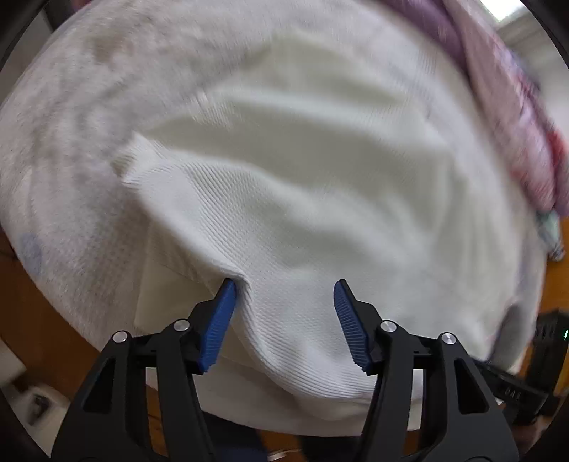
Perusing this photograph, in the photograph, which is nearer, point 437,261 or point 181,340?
point 181,340

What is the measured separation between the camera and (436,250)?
0.760ft

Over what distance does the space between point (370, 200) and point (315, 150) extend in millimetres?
75

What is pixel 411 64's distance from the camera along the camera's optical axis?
287mm

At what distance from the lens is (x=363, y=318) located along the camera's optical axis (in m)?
0.084

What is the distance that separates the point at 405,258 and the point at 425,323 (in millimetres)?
94

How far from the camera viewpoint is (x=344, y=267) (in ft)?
0.642

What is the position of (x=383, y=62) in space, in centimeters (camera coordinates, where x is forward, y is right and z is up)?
(25.9, 16.6, 28.0)

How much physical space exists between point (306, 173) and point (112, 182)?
0.205m

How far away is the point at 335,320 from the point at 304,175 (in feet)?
0.439

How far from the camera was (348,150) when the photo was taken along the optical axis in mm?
210

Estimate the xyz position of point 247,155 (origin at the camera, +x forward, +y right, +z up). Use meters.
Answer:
(0.187, -0.033, 0.066)

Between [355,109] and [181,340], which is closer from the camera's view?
[181,340]

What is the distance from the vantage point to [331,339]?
6.69 inches

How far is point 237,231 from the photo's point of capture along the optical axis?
0.166 metres

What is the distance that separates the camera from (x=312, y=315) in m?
0.174

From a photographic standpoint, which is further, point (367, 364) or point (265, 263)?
point (265, 263)

